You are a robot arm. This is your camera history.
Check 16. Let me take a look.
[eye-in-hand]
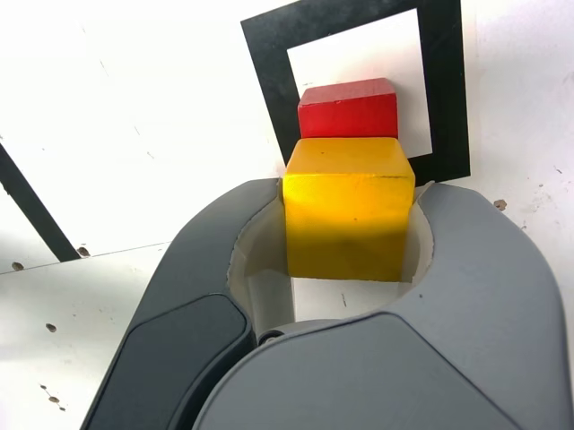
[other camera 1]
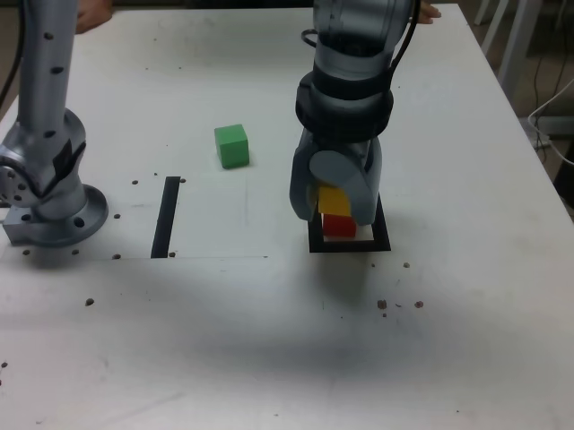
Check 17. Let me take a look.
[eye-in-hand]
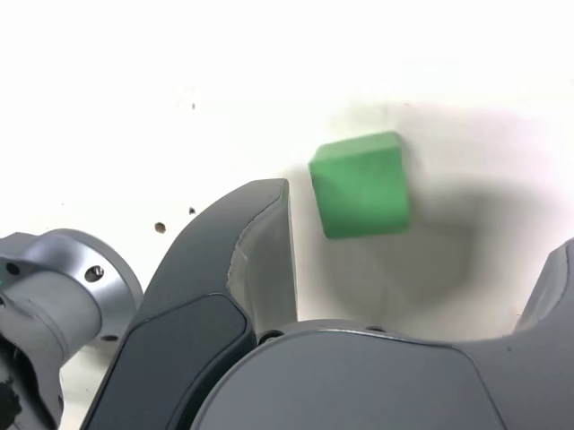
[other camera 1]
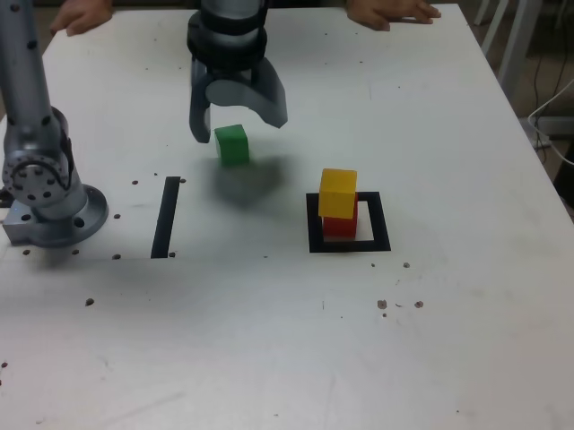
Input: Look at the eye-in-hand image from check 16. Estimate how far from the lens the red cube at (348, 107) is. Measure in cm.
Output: 14.3 centimetres
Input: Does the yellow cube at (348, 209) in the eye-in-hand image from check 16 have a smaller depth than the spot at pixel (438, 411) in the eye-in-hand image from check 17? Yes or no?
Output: no
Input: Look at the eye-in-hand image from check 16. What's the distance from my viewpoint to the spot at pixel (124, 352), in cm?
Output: 6.6 centimetres
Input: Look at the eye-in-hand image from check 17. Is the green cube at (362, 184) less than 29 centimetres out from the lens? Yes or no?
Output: yes
